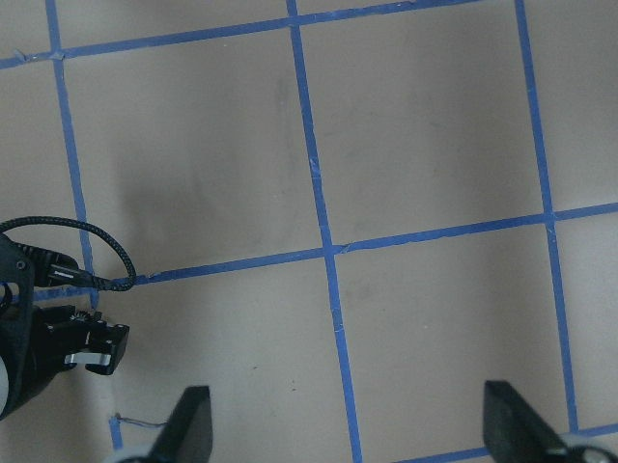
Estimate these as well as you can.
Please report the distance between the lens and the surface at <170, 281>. 46.7 centimeters
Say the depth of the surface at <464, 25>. 46.7 centimeters
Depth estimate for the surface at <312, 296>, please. 47.2 centimeters
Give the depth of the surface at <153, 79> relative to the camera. 45.9 centimeters
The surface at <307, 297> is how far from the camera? 47.2 centimeters
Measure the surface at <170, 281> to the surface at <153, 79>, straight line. 20.8 centimeters
